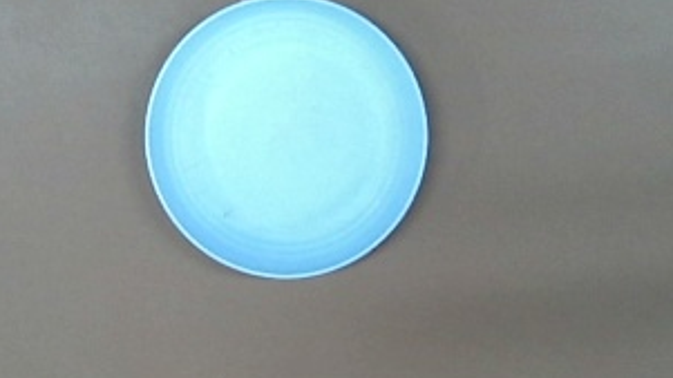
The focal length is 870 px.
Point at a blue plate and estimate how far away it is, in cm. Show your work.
Position in the image: (289, 139)
Edge pixels: (146, 137), (425, 137)
Apparent size = 425 - 146 = 279 px
Real size ~ 19.8 cm
Depth = focal length * real size / apparent size = 870 * 19.8 / 279 = 61.7 cm
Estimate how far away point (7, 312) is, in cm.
66.6
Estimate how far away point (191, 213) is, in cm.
62.9
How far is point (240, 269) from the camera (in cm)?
62.9
